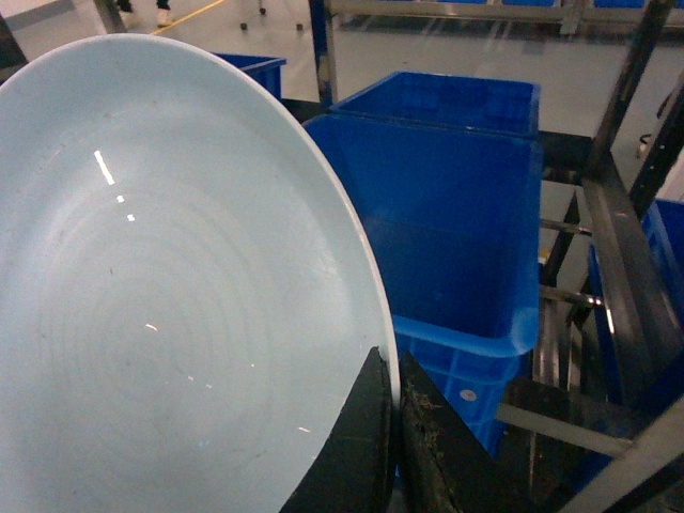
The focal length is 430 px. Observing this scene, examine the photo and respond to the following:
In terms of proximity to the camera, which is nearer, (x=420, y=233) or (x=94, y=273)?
(x=94, y=273)

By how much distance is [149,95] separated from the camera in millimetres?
120

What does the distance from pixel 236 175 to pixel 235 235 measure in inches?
0.65

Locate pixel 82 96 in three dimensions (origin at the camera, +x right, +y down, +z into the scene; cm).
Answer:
(-7.8, -5.0, 12.4)

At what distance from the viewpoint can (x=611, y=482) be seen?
462mm

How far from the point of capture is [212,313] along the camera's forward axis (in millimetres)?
122

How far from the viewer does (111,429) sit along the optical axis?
0.14m

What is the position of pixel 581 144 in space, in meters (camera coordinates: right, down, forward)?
(0.535, -0.282, 0.979)

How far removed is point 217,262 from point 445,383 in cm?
20.1

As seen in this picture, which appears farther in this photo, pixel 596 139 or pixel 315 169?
pixel 596 139

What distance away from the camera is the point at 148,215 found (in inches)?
5.15

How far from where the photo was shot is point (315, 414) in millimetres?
109

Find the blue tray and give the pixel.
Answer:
(449, 235)

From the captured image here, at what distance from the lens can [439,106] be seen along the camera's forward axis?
3.376ft

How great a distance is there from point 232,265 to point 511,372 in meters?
0.21

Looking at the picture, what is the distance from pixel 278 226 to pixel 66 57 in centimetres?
7.5

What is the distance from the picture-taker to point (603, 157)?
36.58 inches

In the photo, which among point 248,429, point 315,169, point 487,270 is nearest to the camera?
point 315,169
